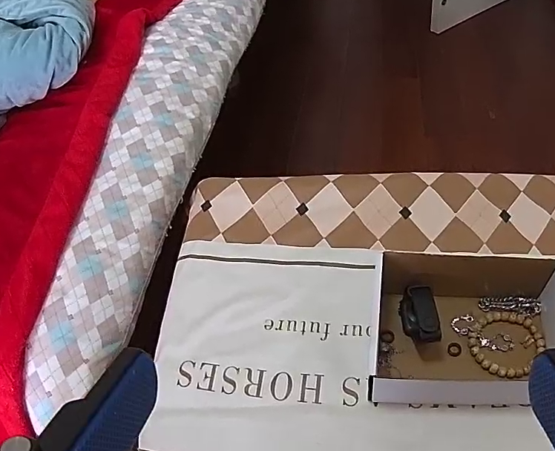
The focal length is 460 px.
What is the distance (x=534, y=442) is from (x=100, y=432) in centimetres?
39.5

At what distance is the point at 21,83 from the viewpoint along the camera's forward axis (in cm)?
62.9

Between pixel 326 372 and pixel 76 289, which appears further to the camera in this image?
pixel 76 289

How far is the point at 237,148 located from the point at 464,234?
92.0cm

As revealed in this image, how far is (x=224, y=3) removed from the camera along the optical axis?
92.8 centimetres

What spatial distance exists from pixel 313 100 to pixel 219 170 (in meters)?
0.394

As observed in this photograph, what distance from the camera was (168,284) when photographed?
59.1 centimetres

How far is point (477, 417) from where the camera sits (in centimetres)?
35.9

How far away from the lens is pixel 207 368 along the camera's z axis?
43.4 cm

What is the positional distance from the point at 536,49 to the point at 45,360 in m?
1.831

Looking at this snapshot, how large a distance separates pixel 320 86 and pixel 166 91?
0.836 meters

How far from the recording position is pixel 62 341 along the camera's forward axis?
0.453m

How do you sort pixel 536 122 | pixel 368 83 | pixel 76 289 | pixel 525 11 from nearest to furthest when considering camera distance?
pixel 76 289 < pixel 536 122 < pixel 368 83 < pixel 525 11

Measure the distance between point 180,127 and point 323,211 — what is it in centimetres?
29.0

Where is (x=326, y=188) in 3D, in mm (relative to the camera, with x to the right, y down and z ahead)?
(60, -45, 554)

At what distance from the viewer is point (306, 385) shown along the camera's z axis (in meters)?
0.410

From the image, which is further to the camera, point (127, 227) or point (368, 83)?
point (368, 83)

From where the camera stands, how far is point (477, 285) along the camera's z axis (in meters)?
0.418

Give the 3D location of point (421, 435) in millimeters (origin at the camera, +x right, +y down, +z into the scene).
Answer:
(122, 189, 360)

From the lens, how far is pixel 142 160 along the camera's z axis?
0.626 metres

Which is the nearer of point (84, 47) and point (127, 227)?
point (127, 227)

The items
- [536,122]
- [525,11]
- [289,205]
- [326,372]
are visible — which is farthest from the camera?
[525,11]

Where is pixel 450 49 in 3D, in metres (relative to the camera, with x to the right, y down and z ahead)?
(0.629, -0.659, 1.514)
